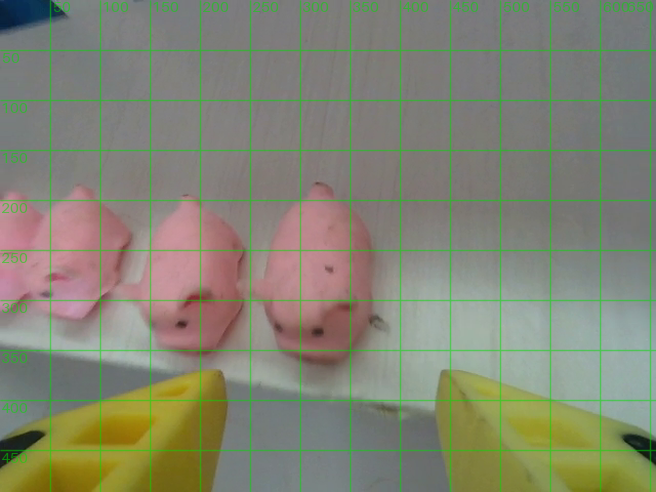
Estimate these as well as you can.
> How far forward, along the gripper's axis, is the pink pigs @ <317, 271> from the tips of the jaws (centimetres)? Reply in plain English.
The approach-axis offset between the TCP and the pink pigs @ <317, 271> is 2.2 centimeters.
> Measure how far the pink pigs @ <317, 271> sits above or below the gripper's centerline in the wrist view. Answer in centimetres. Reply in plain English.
In the gripper's frame, the pink pigs @ <317, 271> sits relative to its pointing line, up or down, at 1.9 centimeters up.
